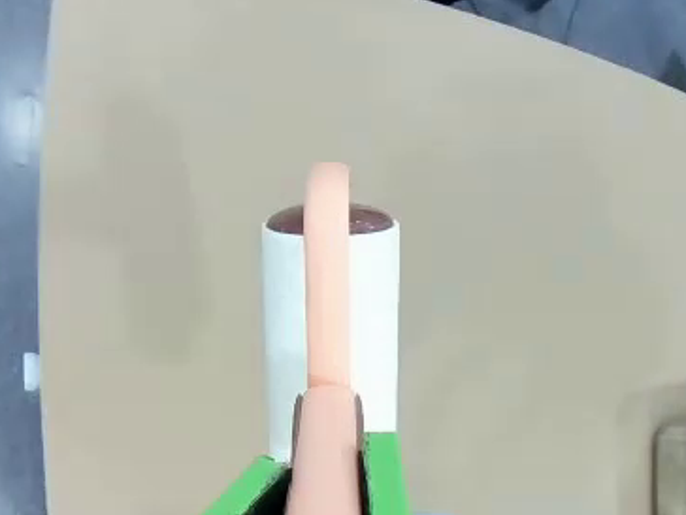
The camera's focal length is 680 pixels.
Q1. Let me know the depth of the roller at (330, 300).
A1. Around 17.5 cm.

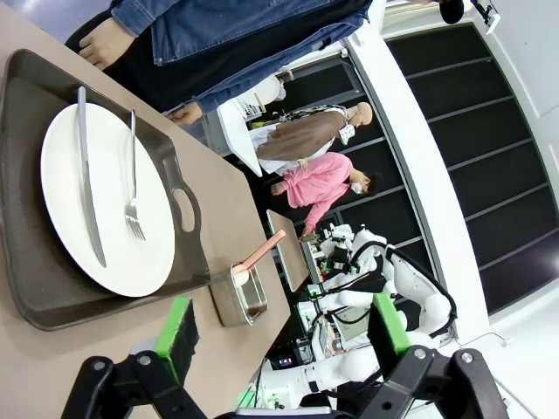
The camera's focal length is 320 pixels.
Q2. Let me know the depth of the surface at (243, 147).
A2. Around 156.6 cm.

